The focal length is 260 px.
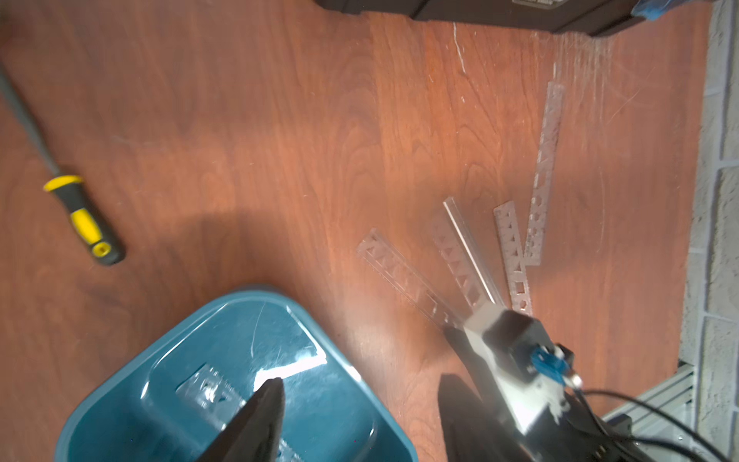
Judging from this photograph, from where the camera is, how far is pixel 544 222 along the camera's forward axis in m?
0.339

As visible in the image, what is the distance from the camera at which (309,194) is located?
0.239m

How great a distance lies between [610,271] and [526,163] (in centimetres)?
24.1

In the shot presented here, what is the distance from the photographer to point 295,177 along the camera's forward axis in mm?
233

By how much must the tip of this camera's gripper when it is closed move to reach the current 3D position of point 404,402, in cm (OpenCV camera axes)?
(4.7, 12.9, 20.4)

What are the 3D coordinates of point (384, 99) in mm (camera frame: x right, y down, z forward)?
(20, -125, 252)

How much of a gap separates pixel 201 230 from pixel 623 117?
0.550 meters

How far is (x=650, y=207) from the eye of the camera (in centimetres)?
41.6

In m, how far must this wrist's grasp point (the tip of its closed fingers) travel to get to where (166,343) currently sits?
0.135

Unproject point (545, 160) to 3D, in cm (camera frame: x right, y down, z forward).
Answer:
(23.2, -9.1, 32.9)

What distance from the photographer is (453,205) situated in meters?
0.291

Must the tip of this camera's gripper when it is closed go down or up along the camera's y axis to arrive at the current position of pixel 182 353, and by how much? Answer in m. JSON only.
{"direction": "down", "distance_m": 0.040}

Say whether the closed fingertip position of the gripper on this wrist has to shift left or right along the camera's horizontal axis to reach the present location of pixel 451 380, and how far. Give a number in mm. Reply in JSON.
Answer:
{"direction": "right", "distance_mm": 30}

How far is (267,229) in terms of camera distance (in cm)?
23.0

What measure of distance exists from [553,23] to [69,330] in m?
0.517

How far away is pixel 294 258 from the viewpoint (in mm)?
241

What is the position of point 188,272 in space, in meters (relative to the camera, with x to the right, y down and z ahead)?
(-0.145, 0.027, 0.214)

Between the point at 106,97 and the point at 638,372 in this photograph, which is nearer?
the point at 106,97

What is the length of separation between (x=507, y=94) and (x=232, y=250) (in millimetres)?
332

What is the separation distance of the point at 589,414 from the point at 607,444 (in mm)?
18

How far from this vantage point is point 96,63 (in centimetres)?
18.1

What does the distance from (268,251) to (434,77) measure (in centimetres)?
23.3

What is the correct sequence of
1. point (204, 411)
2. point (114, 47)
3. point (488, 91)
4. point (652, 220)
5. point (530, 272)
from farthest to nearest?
1. point (652, 220)
2. point (530, 272)
3. point (488, 91)
4. point (204, 411)
5. point (114, 47)

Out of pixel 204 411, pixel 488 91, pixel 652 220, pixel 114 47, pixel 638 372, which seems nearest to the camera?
pixel 114 47

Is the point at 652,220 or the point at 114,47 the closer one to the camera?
the point at 114,47

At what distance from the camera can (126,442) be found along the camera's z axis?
7.53 inches

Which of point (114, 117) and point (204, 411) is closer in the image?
point (114, 117)
